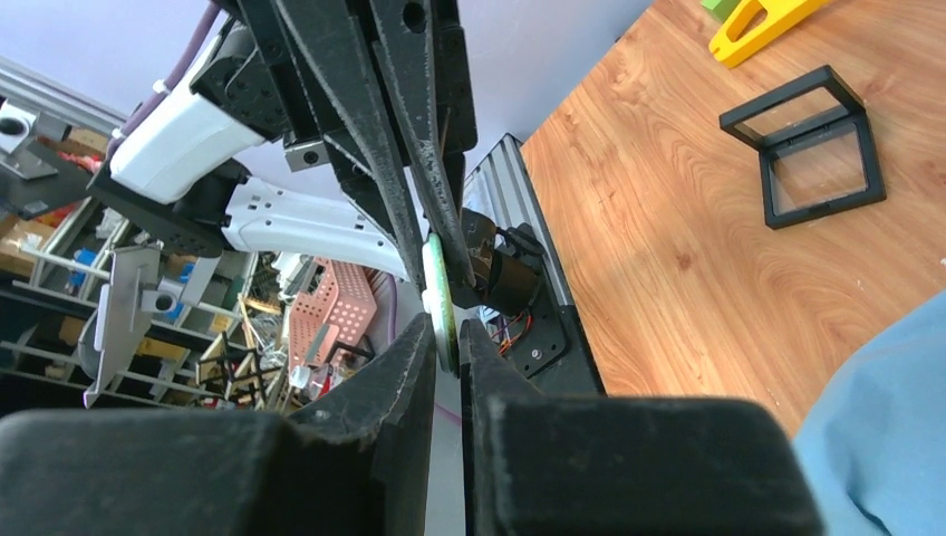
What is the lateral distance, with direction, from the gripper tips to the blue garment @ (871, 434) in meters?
Right: 0.21 m.
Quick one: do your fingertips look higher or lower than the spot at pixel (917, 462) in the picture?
Higher.
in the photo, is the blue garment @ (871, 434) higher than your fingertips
No.
